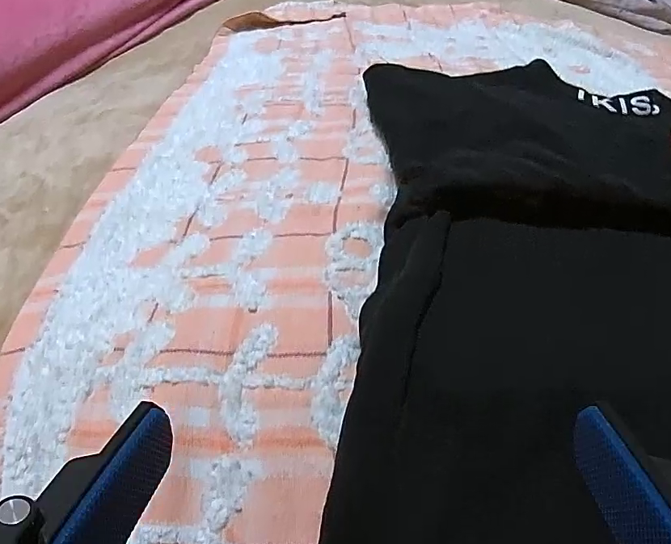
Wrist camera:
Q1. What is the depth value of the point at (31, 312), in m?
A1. 0.209 m

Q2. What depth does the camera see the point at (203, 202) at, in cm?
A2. 27.3 cm

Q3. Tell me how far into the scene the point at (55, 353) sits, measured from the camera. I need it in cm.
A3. 19.1 cm

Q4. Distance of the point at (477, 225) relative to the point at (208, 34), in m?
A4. 0.473 m

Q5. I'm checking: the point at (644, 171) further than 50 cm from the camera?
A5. no

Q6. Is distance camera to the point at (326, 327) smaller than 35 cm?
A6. yes

